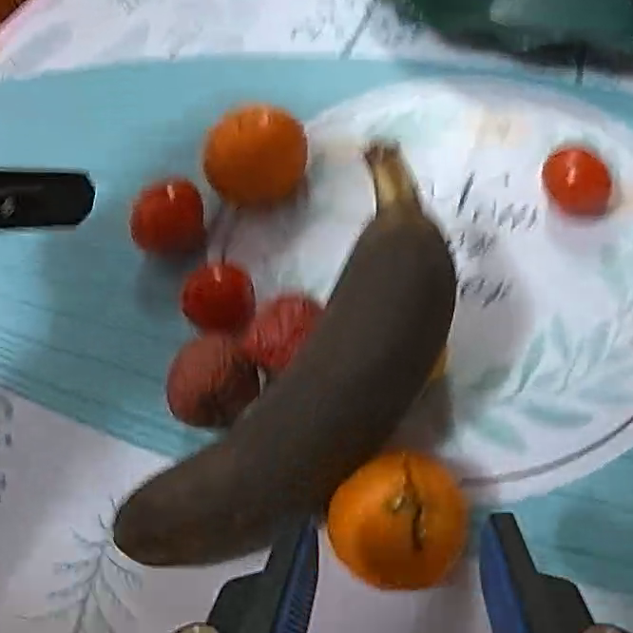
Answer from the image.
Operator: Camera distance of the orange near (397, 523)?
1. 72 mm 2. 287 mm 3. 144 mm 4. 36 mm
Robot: 3. 144 mm
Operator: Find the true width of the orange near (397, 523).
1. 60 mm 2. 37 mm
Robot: 2. 37 mm
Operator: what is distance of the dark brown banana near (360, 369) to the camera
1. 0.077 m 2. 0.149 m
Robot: 2. 0.149 m
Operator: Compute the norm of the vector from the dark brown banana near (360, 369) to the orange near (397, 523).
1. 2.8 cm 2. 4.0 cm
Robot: 2. 4.0 cm
